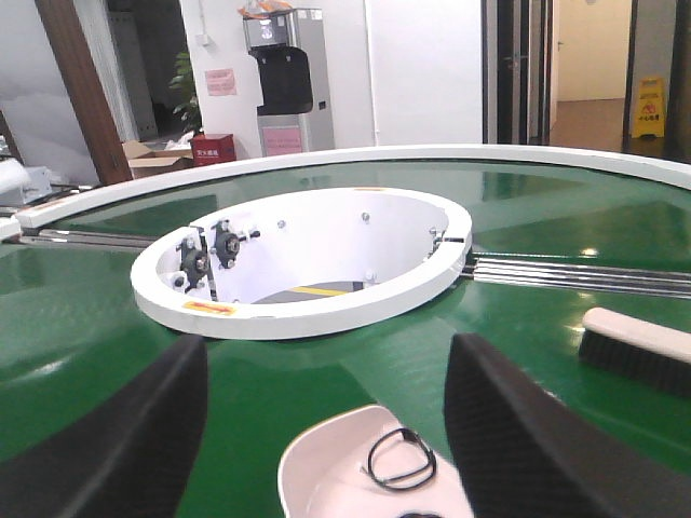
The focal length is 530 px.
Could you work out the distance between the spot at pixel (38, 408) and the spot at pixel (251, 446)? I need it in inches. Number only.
10.5
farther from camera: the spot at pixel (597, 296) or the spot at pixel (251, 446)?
spot at pixel (597, 296)
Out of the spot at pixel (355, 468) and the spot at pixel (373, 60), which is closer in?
spot at pixel (355, 468)
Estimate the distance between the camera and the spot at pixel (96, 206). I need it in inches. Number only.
58.4
